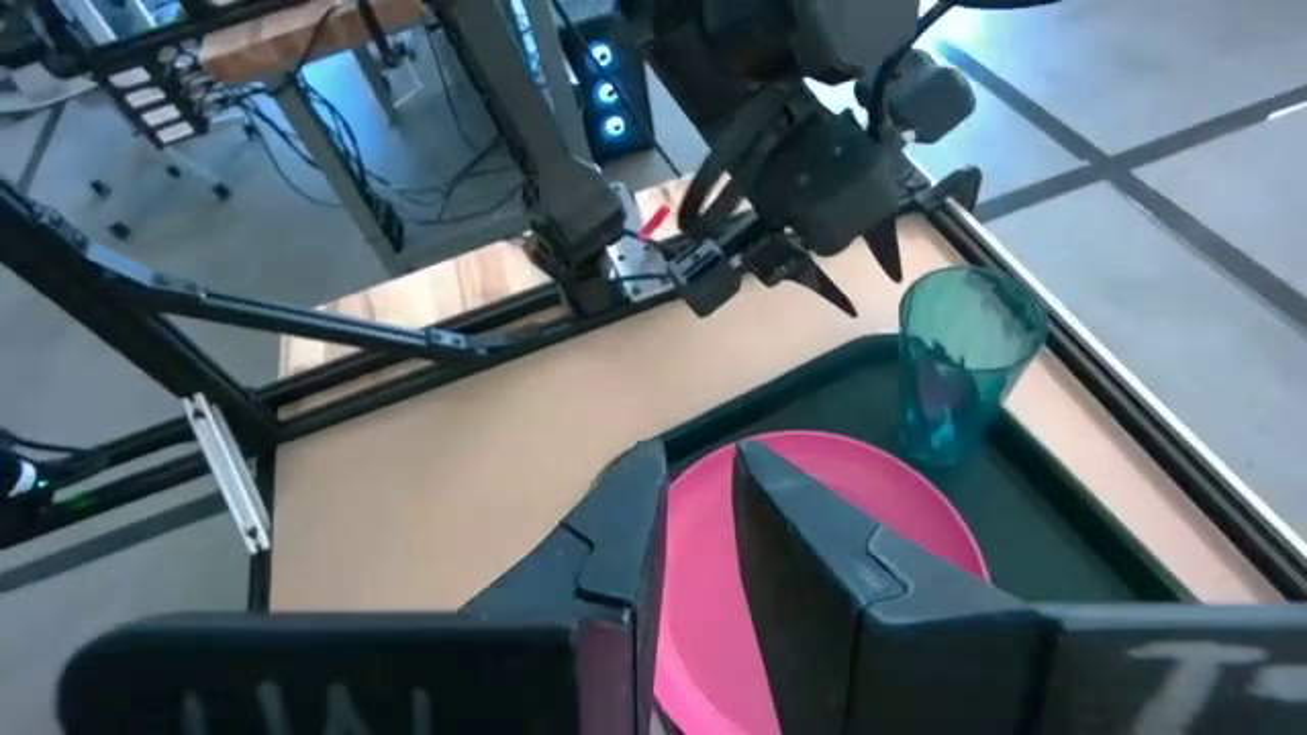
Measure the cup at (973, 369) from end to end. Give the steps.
Real size ~ 14.3 cm
Edge pixels: (973, 268), (973, 450)
Size in the image = 450 - 268 = 182 px
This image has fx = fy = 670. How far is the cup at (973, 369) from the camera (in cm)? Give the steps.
Distance = focal length * real size / size in the image = 670 * 14.3 / 182 = 52.6 cm
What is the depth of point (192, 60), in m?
1.374
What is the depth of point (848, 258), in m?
0.698
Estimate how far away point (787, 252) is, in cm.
37.0
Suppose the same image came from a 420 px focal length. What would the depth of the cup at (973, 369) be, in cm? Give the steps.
Distance = focal length * real size / size in the image = 420 * 14.3 / 182 = 33.0 cm
